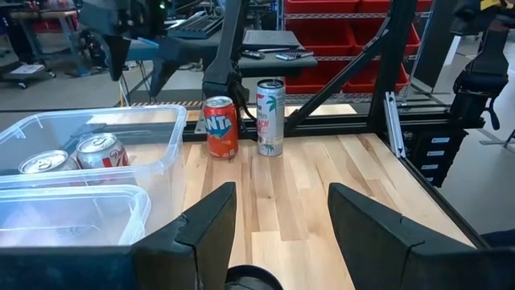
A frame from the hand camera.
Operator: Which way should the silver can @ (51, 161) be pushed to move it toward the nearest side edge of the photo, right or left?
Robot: Left
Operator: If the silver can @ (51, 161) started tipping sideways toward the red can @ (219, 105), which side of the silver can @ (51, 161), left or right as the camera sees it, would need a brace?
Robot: Right
